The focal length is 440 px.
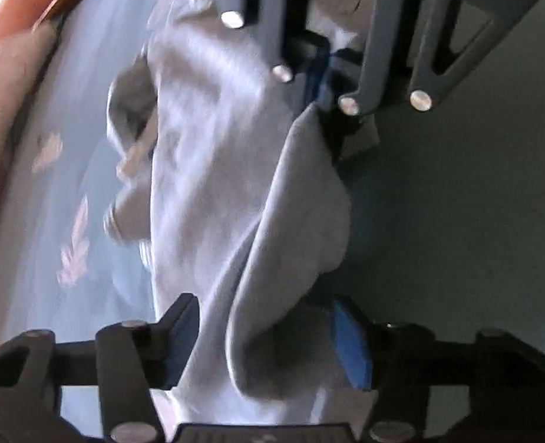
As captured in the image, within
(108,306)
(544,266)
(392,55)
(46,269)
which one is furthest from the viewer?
(46,269)

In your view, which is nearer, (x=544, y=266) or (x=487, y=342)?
(x=487, y=342)

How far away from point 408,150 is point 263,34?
0.129 metres

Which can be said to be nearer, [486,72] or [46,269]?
[486,72]

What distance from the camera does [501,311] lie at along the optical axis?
18.2 centimetres

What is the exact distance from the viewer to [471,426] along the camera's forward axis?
0.057 meters

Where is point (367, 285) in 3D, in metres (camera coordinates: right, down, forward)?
(0.051, 0.035, 0.232)

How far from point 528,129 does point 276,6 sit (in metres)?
0.148

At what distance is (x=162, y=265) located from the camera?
0.254m

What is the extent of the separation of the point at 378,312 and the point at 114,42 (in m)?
0.608

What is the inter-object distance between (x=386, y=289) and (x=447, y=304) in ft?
0.116

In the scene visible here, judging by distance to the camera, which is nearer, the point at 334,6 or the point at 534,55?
the point at 534,55

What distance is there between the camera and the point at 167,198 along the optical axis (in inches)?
10.52

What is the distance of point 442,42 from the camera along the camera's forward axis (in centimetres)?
10.5

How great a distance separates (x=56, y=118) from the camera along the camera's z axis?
710mm

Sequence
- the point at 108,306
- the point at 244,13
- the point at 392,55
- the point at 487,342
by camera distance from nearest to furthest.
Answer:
the point at 487,342, the point at 392,55, the point at 244,13, the point at 108,306

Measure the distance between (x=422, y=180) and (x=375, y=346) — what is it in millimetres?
150

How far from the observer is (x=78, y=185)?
20.99 inches

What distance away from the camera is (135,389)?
0.242 ft

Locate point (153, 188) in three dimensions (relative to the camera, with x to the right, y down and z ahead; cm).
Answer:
(-7.8, -2.1, 27.9)

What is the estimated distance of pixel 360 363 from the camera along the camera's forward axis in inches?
3.92

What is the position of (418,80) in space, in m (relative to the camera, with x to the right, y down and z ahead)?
(0.042, -0.040, 0.116)

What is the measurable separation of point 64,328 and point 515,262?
1.484 feet
